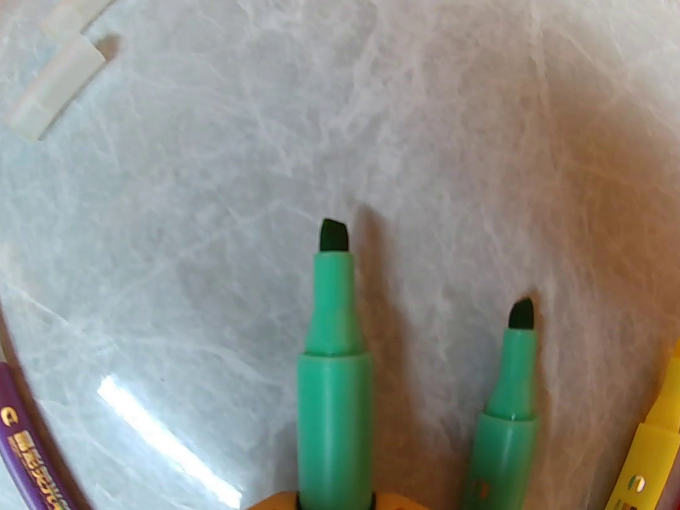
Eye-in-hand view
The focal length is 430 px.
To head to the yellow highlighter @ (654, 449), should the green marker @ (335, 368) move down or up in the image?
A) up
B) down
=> B)
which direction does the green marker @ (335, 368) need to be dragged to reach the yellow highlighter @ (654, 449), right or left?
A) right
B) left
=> A)
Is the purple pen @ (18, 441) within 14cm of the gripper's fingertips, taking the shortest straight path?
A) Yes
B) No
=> A)
